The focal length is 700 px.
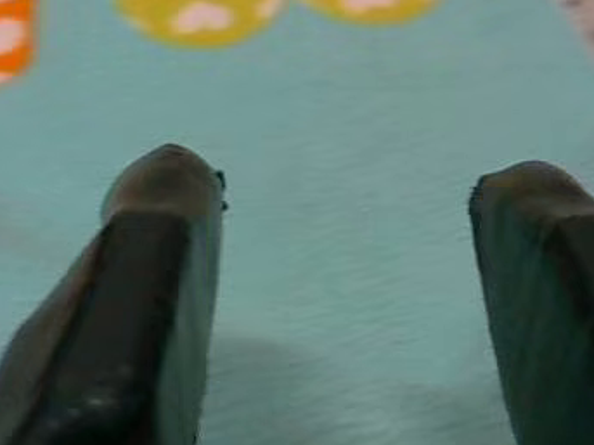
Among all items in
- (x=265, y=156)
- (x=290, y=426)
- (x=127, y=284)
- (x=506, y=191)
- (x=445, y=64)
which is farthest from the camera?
(x=445, y=64)

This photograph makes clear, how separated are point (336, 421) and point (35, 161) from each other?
0.114 m

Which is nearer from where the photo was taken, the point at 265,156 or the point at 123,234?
the point at 123,234

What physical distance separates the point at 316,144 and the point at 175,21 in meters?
0.080

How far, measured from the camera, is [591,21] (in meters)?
0.261

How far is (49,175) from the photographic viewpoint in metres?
0.201

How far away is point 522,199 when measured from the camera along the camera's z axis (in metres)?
0.088

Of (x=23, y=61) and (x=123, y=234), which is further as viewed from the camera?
(x=23, y=61)

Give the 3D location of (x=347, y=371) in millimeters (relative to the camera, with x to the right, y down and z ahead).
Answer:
(11, 33, 164)

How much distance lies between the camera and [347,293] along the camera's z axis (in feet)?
0.581

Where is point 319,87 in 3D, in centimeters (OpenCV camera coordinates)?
(0.7, -4.4, 22.8)

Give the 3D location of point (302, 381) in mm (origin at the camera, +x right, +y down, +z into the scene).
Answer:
(1, 35, 162)

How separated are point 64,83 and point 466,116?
13.0 cm

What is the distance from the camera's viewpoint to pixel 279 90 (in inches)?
8.93

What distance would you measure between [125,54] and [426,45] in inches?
4.10

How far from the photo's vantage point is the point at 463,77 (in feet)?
0.766

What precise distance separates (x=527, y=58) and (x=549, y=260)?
184mm

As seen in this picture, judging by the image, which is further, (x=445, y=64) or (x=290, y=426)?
(x=445, y=64)

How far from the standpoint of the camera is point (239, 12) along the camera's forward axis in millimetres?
253

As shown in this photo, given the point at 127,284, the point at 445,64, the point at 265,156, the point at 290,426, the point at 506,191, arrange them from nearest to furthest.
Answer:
the point at 127,284, the point at 506,191, the point at 290,426, the point at 265,156, the point at 445,64

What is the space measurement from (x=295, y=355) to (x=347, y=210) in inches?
1.81

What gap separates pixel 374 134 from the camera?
0.702ft

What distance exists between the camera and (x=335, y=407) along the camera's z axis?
0.158m
